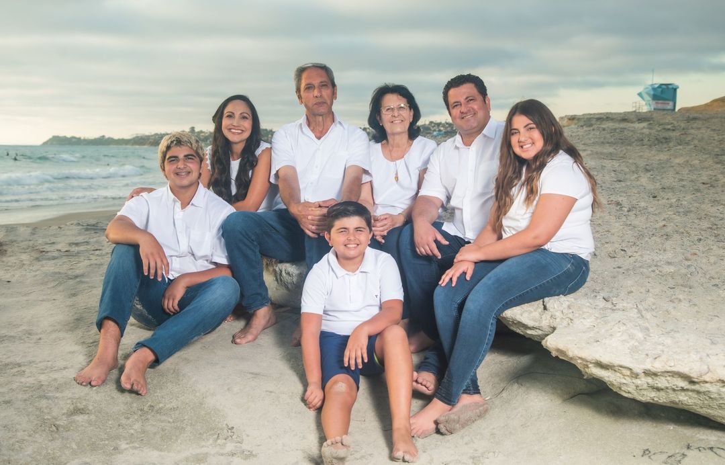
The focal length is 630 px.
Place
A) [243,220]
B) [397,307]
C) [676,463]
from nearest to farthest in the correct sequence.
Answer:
[676,463], [397,307], [243,220]

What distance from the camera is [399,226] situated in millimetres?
3836

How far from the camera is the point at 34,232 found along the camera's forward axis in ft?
25.0

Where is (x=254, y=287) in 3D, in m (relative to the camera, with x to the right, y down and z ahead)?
(-0.66, 0.34, 3.83)

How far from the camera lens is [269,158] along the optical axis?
4.27 m

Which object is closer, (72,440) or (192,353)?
(72,440)

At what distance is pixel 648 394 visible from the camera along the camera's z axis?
2.62 meters

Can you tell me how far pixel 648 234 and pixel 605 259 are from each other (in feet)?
2.27

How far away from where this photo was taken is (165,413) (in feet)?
9.80

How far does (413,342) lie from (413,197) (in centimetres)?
96

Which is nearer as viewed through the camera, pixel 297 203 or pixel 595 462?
pixel 595 462

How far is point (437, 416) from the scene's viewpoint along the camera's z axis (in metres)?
2.88

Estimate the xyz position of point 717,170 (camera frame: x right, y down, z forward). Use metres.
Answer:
(3.28, -0.57, 5.83)

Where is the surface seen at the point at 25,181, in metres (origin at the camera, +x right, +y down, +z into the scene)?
(-9.15, -1.37, 17.09)

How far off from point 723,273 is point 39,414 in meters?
3.57

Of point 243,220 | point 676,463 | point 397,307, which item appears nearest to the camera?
point 676,463

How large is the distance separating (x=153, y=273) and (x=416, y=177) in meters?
1.72

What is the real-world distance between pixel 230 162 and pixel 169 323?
1.35 m

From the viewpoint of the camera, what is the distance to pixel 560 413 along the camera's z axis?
9.52 ft

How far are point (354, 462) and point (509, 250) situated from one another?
120 centimetres

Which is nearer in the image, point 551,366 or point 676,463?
point 676,463

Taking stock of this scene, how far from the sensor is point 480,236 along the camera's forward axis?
3285 millimetres

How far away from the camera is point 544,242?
9.60ft
